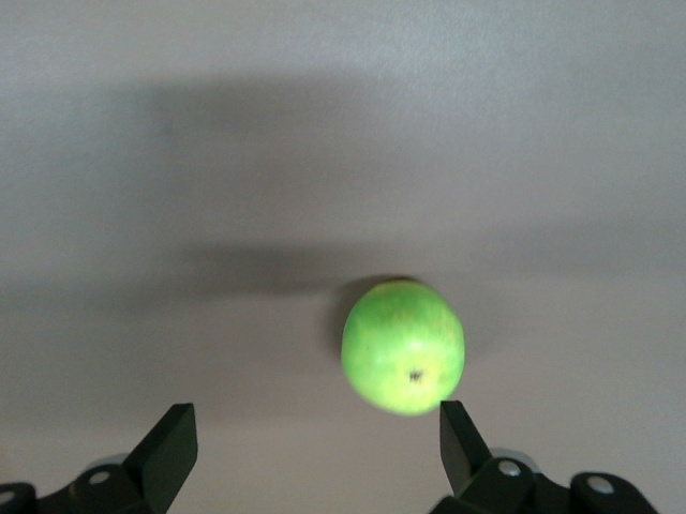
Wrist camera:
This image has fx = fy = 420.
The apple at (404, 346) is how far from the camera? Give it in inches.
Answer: 9.4 in.
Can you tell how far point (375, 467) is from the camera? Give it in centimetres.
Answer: 36.2 cm.
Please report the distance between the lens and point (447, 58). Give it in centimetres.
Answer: 23.3 cm.
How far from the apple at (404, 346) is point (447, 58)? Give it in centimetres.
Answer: 16.6 cm.
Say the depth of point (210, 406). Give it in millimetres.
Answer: 335 mm.
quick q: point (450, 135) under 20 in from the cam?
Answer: Yes.
